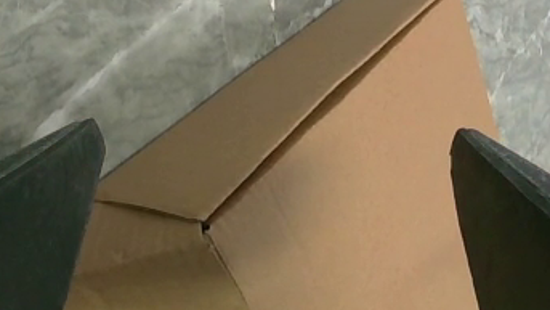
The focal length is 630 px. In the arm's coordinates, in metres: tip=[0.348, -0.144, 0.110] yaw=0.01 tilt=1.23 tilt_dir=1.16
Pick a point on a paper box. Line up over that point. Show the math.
Paper box: at (348, 208)
Going straight down, the gripper lands at: (65, 144)
Gap right in the picture ≈ 0.071 m
Gap up in the picture ≈ -0.021 m
Picture right, in the arm's axes = (cos(yaw), sin(yaw)) = (cos(0.01), sin(0.01)) = (1.000, 0.010)
Picture up, in the arm's axes = (-sin(yaw), cos(yaw)) = (-0.010, 1.000)
Move = gap right * picture right + gap up * picture up = 0.071 * (1.000, 0.010) + (-0.021) * (-0.010, 1.000) = (0.071, -0.020) m
New position = tip + move = (0.348, -0.144) + (0.071, -0.020) = (0.419, -0.164) m
Distance to move = sqrt(0.071^2 + (-0.020)^2) = 0.074 m
Lined up to begin with (within 0.02 m)? 0.074 >= 0.02, so no
